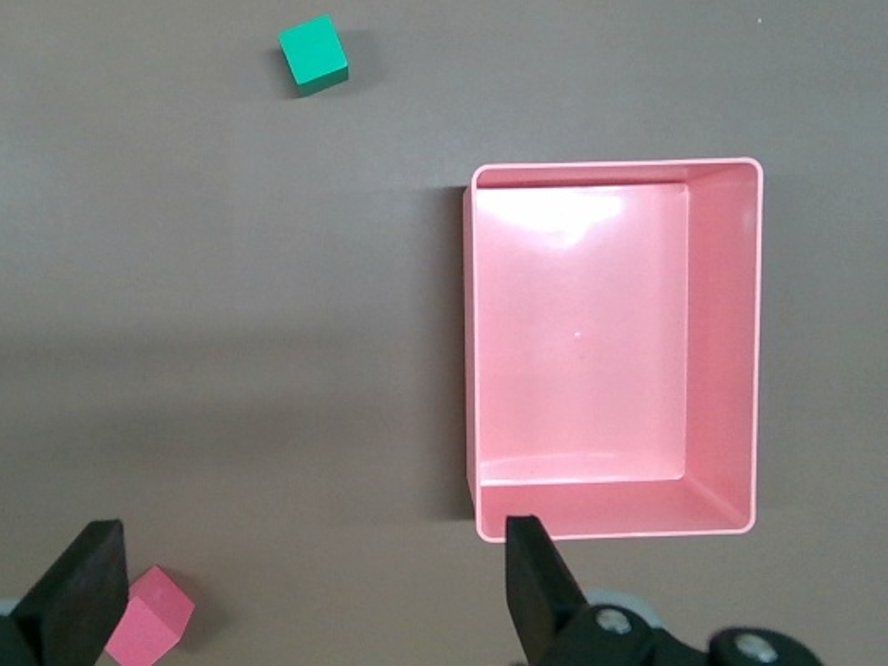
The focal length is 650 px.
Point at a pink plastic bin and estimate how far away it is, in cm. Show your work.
Position in the image: (720, 511)
Endpoints: (465, 352), (758, 348)
Size in the image = sqrt((758 - 465)^2 + (352 - 348)^2) = 293 px
Physical size: about 25.3 cm
Depth = focal length * physical size / size in the image = 650 * 25.3 / 293 = 56.1 cm
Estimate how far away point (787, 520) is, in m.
0.653
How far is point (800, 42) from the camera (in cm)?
61.4
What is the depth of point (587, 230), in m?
0.630
